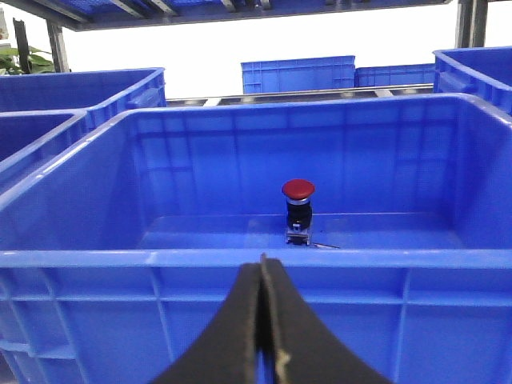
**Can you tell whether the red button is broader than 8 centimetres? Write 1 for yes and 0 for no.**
0

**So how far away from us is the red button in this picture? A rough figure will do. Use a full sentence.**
In camera coordinates, the red button has a depth of 47 centimetres.

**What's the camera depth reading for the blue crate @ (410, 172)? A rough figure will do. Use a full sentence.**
From the lens, the blue crate @ (410, 172) is about 51 centimetres away.

